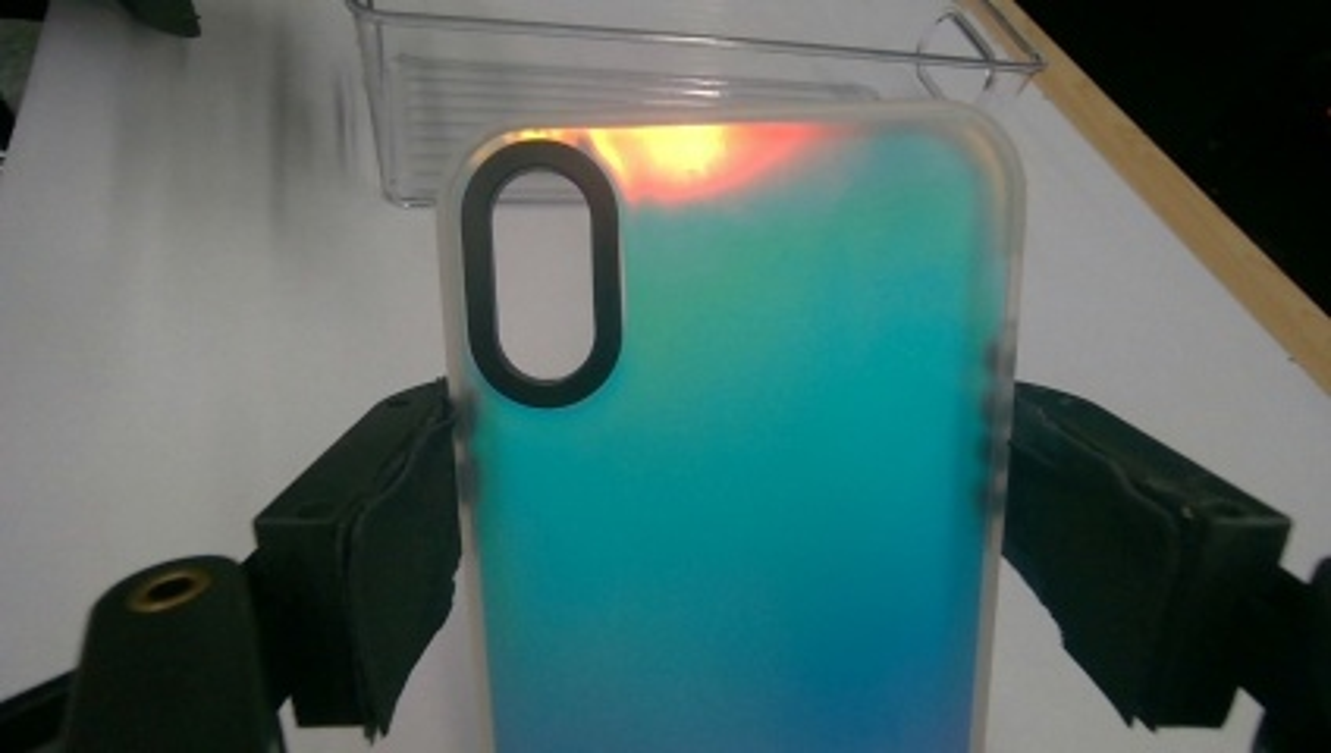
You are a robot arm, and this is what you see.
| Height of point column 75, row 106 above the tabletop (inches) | 0 |
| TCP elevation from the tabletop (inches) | 4 |
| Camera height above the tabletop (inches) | 7 |
